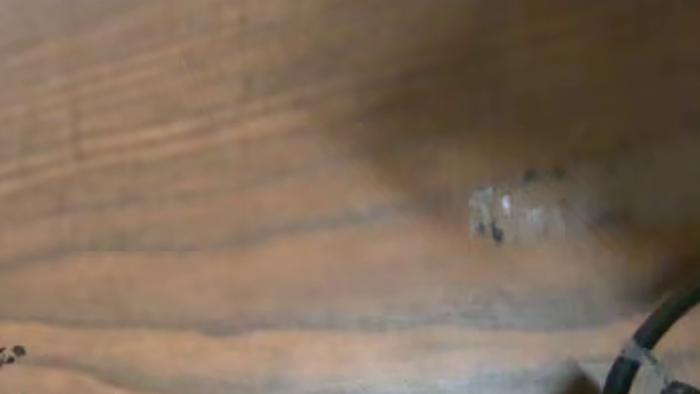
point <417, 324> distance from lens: 17.2cm
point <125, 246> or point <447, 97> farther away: point <125, 246>
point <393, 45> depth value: 18.0cm
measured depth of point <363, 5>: 18.4cm
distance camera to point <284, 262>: 18.7cm
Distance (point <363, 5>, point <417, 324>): 8.9cm
